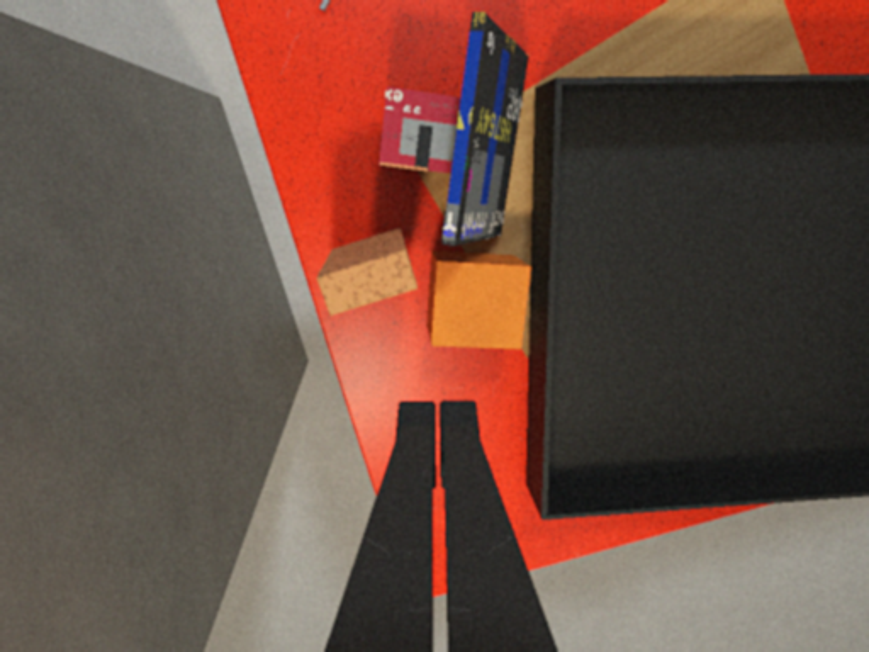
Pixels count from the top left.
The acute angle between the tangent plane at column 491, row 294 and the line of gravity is 90 degrees.
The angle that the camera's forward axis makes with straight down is 17 degrees.
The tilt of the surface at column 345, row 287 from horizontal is 0 degrees.
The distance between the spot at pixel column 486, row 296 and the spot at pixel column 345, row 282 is 108 millimetres.
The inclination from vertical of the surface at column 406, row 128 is 90 degrees.
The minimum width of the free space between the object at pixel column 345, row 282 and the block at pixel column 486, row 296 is 16 millimetres.
